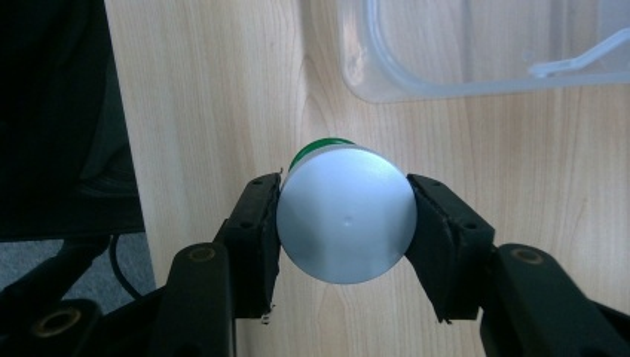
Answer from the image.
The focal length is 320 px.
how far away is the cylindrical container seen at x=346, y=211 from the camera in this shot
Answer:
About 3.3in from the camera.
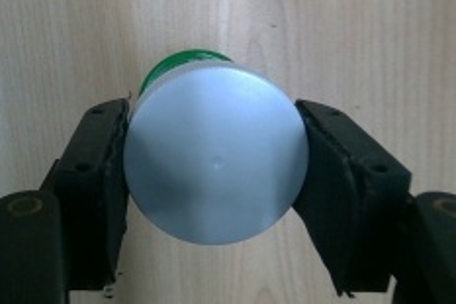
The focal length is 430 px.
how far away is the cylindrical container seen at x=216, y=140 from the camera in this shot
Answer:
About 3.3in from the camera.
